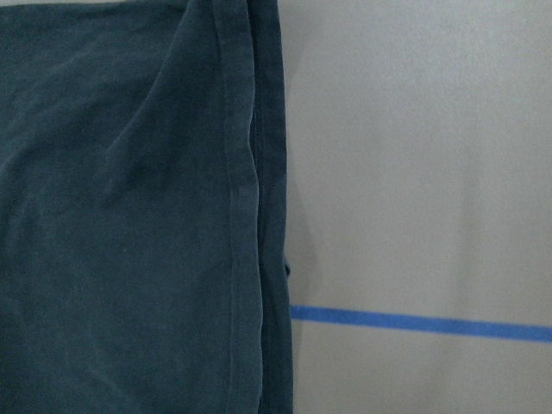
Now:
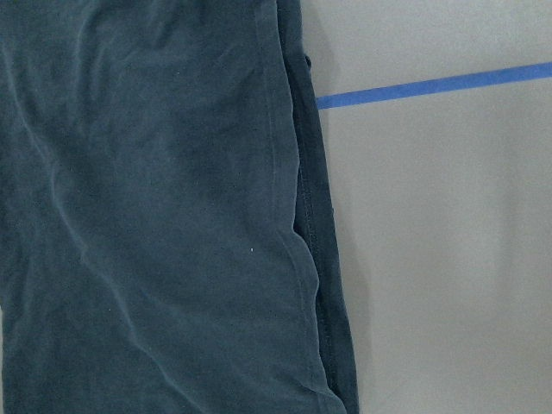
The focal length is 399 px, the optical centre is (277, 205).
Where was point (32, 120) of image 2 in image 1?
out of view
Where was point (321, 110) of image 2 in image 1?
[295, 322]
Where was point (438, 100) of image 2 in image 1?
[428, 339]
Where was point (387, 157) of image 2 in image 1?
[365, 392]
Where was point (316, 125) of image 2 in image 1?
[288, 343]
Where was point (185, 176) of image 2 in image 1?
[117, 375]
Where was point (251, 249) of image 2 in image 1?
out of view
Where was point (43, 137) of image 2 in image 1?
out of view
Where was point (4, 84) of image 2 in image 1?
out of view
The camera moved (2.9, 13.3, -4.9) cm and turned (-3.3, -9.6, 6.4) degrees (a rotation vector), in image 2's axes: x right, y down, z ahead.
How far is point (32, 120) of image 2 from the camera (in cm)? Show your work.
In image 1: out of view, so can't triangulate
Depth: about 37.9 cm
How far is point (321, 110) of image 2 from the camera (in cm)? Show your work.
In image 1: (295, 322)
Lens distortion: small
Corrected for the turn = (295, 322) rotated by (3.3, 9.6, -6.4) degrees = (374, 293)
Parallax in y = 293 - 110 = 183 px
Pixels from centre = 293 - 205 = 88 px
Depth = (focal length * move down - pixels from centre * move ahead) / parallax = (399 * 13.3 - 88 * (-4.9)) / 183 = (5306.7 - (-431.2)) / 183 = 5737.9 / 183 = 31.4 cm
